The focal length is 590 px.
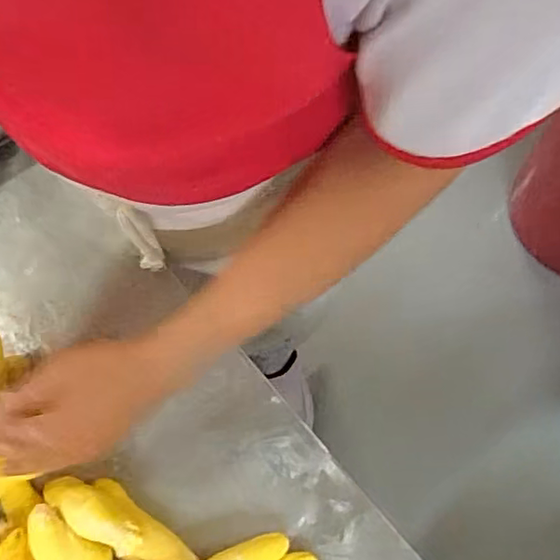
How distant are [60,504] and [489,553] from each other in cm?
122.3

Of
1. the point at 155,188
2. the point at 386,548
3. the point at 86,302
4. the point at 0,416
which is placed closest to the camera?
the point at 155,188

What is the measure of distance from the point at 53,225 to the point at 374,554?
0.445 meters

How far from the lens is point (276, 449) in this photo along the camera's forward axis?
527mm

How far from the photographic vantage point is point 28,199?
622mm

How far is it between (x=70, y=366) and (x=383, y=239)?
253mm

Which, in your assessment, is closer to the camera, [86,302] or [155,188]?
[155,188]

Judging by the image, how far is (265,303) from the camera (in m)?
0.433

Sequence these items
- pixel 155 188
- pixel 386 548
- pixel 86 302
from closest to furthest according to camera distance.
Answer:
1. pixel 155 188
2. pixel 386 548
3. pixel 86 302

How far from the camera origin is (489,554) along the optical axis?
4.504 feet

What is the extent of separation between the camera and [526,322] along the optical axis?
56.78 inches

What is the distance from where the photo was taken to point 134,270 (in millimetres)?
591

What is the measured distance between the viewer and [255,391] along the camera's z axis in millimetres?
544

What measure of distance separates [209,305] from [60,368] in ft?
0.410

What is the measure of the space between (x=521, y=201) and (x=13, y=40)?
1355 mm

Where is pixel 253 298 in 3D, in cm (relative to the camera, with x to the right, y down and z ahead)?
(-2.0, 1.4, 43.2)

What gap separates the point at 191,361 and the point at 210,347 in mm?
19

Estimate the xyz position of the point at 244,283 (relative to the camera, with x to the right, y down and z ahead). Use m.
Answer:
(-0.026, 0.003, 0.431)

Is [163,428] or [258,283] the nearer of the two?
[258,283]

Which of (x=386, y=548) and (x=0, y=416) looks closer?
(x=0, y=416)

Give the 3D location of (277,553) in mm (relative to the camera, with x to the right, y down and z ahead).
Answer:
(-2, 230, 483)

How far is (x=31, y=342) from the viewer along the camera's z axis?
55.9 cm

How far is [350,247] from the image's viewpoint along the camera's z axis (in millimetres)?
420
